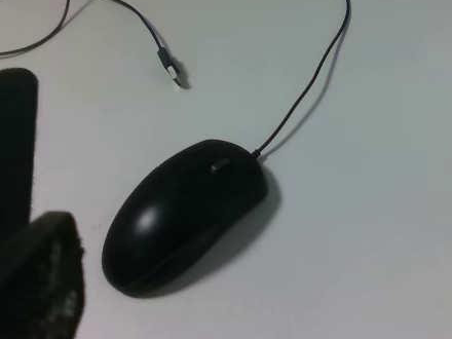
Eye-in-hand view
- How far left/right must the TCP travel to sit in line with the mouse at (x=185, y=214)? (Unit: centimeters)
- 6.2 cm left.
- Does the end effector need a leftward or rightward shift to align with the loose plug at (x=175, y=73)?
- Left.
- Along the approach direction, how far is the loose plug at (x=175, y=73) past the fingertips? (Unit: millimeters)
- 345 mm.
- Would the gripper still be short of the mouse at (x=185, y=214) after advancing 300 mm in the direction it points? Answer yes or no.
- No.
